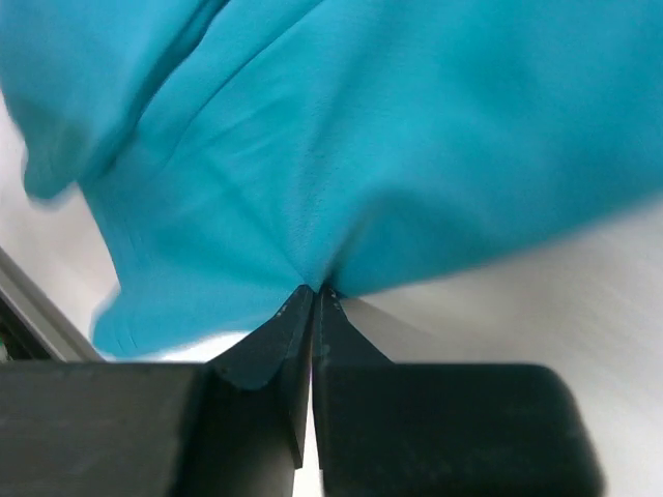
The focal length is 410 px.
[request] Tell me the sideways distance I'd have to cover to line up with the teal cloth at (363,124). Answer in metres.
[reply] right: 0.016 m
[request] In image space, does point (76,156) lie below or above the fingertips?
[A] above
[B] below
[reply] [A] above
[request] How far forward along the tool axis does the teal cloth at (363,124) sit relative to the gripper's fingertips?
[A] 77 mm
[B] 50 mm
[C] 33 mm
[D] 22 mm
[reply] [C] 33 mm
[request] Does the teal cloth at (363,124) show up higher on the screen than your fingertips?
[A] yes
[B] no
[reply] [A] yes
